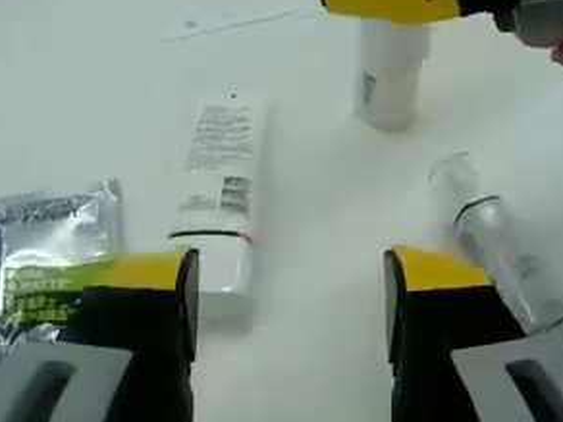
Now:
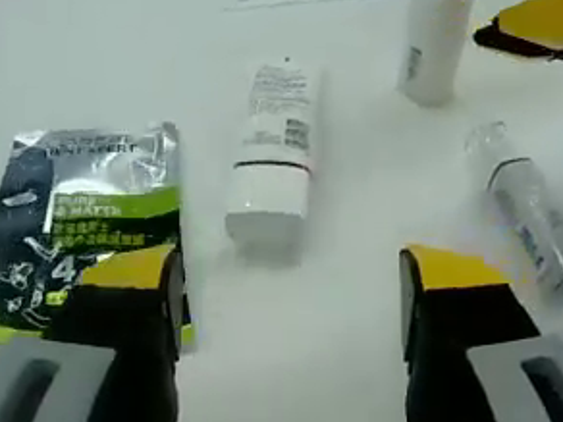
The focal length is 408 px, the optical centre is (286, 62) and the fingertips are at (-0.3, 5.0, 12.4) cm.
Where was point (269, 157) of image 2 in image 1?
[204, 226]
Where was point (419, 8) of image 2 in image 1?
[368, 28]
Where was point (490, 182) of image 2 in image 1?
[456, 222]
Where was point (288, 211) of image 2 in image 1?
[224, 289]
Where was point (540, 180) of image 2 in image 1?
[508, 222]
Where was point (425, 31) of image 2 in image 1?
[376, 53]
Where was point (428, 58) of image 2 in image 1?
[383, 81]
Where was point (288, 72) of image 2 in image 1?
[232, 112]
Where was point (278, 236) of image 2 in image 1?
[221, 312]
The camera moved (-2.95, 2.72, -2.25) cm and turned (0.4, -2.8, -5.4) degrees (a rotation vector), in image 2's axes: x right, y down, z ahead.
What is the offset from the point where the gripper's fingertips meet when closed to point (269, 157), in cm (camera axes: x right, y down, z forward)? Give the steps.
Same point in image 1: (204, 226)
Lens distortion: too large to triangulate
Estimated depth ≈ 21.2 cm
Right of the camera = (x − centre x) × depth ÷ focal length = (269 − 286) × 21.2 ÷ 408 = -0.9 cm
Down from the camera = (y − centre y) × depth ÷ focal length = (157 − 62) × 21.2 ÷ 408 = 4.9 cm
From the fingertips = (right, down, depth) − fingertips = (-0.9, 4.9, 21.2) − (-0.3, 5.0, 12.4) = (-0.6, -0.1, 8.8) cm
Would the fingertips close on that exact spot? no
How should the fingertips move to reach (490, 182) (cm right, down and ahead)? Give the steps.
Same point in image 1: (456, 222)
Lens distortion: too large to triangulate
Estimated depth ≈ 21.9 cm
Right of the camera ≈ 12.4 cm
Down from the camera ≈ 7.3 cm
From the fingertips = (right, down, depth) − fingertips = (12.4, 7.3, 21.9) − (-0.3, 5.0, 12.4) = (12.7, 2.3, 9.5) cm
Would the fingertips close on that exact spot? no
